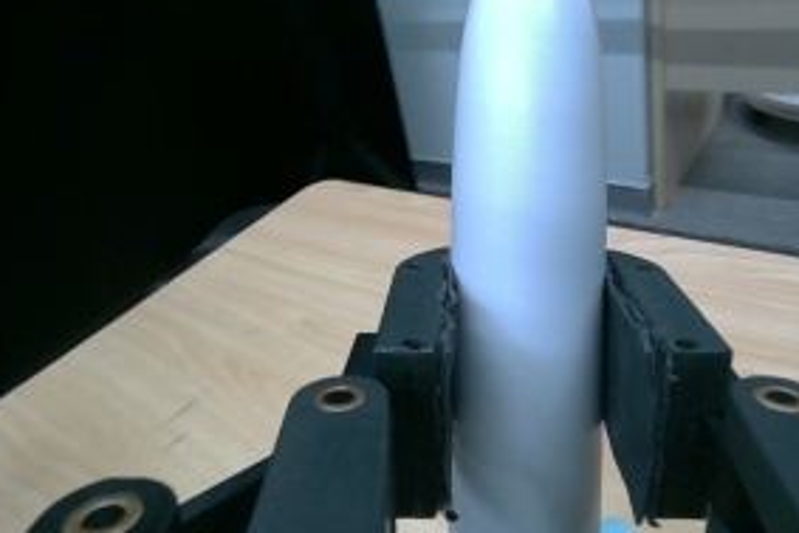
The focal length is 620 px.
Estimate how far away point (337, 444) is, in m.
0.061
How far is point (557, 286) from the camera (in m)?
0.088
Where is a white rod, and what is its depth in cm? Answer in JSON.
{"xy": [529, 173], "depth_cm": 8.8}
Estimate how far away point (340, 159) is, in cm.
138.8
